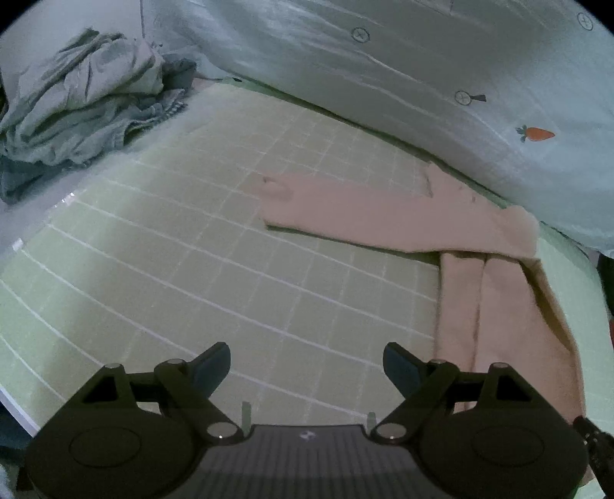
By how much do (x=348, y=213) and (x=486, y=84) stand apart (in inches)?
12.00

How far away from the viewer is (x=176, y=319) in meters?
0.22

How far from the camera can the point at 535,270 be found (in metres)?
0.29

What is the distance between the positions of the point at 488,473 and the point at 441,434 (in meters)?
0.02

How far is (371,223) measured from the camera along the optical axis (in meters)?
0.33

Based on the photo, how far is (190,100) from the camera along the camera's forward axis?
435 millimetres

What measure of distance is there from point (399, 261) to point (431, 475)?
279 mm

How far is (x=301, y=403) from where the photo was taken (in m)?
0.20

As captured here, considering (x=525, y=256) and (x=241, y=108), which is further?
(x=241, y=108)

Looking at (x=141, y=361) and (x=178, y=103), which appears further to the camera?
(x=178, y=103)

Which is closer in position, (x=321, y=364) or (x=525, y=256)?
(x=321, y=364)

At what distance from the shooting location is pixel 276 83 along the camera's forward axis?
1.523ft

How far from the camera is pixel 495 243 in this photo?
0.30 m

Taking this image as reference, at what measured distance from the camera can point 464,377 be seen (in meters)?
0.08

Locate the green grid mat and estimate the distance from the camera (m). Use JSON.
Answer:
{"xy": [191, 250], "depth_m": 0.257}

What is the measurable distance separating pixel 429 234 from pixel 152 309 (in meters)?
0.31

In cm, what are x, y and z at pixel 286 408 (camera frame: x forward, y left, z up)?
(19.7, 1.5, -10.3)

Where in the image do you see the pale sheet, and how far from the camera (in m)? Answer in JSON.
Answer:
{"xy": [422, 77], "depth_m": 0.339}

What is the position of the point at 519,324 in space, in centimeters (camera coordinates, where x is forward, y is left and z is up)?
(27.6, -26.3, -6.8)
